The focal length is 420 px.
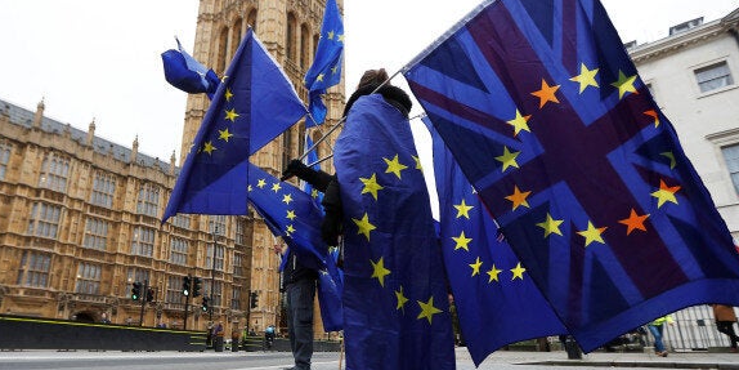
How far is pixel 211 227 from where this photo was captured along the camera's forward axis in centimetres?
3954

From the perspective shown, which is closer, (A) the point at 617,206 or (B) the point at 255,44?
(A) the point at 617,206

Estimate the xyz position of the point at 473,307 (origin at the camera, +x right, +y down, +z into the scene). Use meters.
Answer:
(0.76, 0.90, 3.08)

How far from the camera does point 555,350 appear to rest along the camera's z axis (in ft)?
52.0

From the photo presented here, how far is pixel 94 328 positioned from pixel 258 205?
46.5 ft

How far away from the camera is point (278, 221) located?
15.6 ft

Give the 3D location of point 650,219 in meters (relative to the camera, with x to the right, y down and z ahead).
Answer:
(1.46, 0.18, 2.18)

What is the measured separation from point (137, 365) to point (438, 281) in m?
6.50

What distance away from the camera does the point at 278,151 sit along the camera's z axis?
4176 centimetres

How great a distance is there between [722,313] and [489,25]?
1163 cm

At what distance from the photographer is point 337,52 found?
655 cm

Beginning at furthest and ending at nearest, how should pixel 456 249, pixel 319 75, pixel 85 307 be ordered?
pixel 85 307
pixel 319 75
pixel 456 249

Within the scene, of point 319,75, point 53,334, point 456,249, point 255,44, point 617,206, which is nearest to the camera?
point 617,206

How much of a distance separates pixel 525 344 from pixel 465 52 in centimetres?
1634

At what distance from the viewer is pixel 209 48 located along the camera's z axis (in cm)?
4997

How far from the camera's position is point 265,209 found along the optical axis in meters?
4.81

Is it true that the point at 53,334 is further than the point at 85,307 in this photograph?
No

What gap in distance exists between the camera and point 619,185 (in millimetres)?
2265

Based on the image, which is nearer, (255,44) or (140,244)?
(255,44)

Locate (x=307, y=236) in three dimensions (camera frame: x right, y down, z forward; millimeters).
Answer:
(-702, 581, 4755)

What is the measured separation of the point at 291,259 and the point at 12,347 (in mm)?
12626

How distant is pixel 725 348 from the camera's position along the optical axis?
10.6 metres

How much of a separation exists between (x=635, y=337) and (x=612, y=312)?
19.1 m
